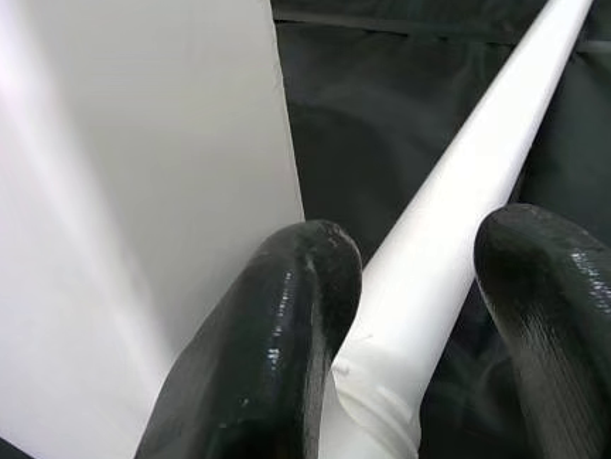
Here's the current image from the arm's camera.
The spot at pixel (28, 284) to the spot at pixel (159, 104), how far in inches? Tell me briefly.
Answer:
1.4 inches
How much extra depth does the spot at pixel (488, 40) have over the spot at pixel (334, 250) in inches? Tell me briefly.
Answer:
Close to 11.0 inches.
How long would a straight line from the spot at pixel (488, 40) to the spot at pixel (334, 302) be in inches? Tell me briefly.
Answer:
About 13.1 inches.
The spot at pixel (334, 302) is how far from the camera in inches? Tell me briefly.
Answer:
Somewhere near 3.3 inches.
